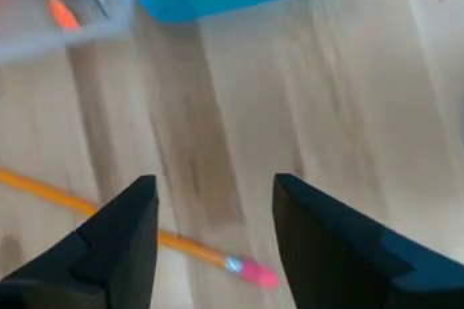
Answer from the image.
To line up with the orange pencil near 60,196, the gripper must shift left.
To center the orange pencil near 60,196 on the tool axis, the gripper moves 87 mm left and 87 mm down.
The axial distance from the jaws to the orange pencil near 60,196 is 144 mm.
